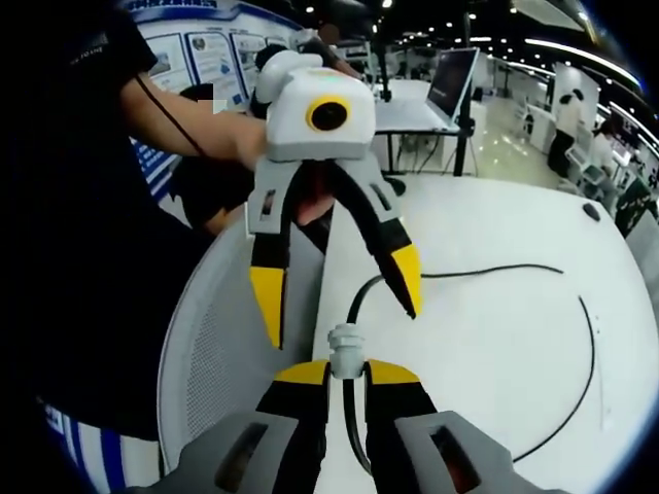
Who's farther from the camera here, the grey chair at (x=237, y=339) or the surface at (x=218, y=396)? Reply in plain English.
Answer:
the grey chair at (x=237, y=339)
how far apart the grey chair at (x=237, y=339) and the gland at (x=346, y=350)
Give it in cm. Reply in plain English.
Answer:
About 19 centimetres apart.
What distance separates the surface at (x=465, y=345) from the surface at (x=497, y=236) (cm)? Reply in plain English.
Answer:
Best guess: 26 centimetres.
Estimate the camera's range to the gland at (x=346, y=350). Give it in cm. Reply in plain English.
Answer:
Looks like 11 centimetres.
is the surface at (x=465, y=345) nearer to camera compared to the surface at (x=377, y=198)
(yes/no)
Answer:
no
